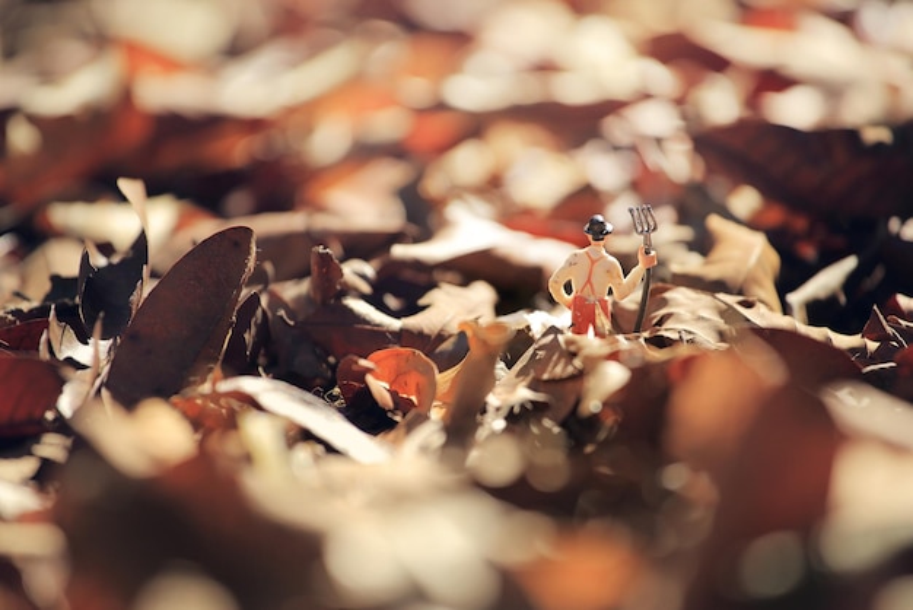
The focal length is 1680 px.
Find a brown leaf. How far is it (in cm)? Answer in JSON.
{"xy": [487, 250], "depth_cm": 22.2}
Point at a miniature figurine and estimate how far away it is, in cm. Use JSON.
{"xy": [595, 280], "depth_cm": 18.1}
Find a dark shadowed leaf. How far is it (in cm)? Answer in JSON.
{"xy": [184, 320], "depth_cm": 17.9}
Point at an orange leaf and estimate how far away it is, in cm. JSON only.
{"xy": [404, 375], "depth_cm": 18.0}
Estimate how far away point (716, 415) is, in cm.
14.9
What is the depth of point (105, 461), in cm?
14.2
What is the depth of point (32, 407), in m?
0.175
